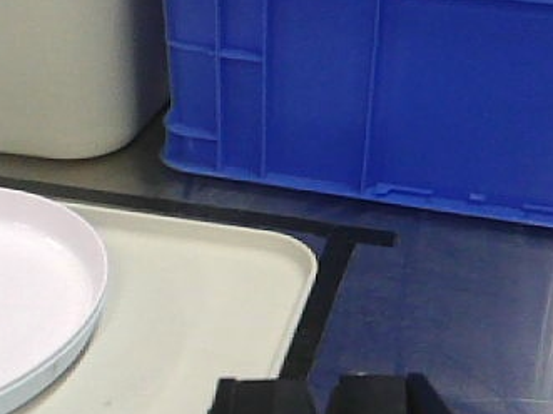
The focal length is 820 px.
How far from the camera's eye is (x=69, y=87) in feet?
1.723

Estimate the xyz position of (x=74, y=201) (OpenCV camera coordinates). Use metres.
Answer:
(-0.123, -0.003, 0.513)

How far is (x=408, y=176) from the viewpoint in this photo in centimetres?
49.3

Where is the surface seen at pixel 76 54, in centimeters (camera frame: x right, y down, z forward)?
(-12.2, -9.3, 51.4)

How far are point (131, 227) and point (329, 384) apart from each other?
0.167m

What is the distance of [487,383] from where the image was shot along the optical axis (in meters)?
0.363

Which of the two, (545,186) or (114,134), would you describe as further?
(114,134)

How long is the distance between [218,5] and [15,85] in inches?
5.69

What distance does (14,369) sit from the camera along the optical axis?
366mm

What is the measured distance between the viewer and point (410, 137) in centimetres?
48.1

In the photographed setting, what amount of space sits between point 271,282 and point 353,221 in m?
0.081

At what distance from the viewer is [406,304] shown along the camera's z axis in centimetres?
41.4

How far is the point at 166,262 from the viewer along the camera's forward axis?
44.4 cm

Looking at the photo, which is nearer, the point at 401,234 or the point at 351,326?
the point at 351,326

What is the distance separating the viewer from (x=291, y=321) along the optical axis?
395 millimetres

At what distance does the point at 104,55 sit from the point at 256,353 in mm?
237

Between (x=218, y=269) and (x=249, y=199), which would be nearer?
(x=218, y=269)
